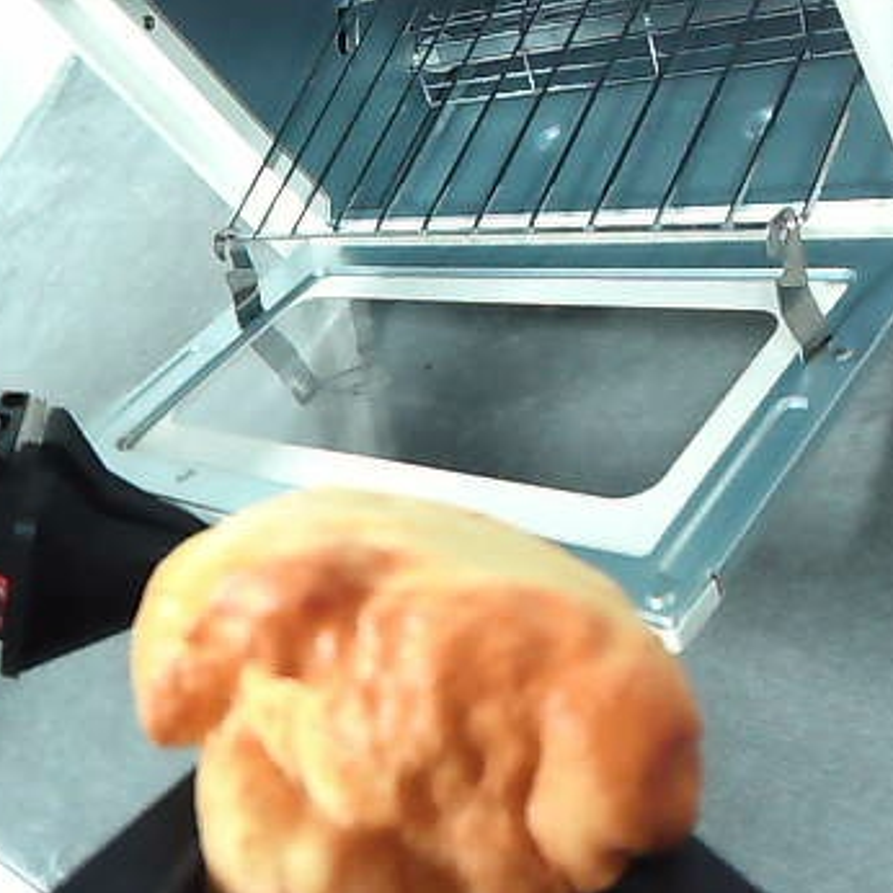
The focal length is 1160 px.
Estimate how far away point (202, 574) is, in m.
0.093
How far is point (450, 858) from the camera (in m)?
0.084
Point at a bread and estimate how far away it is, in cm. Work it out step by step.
Pixel: (414, 754)
Edge pixels: (137, 701), (616, 881)
Span in the image = √((616 - 137)² + (881 - 701)²) = 512 px
Real span ≈ 3.9 cm
Depth = focal length × real span / span in the image = 1160 × 3.9 / 512 = 8.8 cm
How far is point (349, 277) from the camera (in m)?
0.517
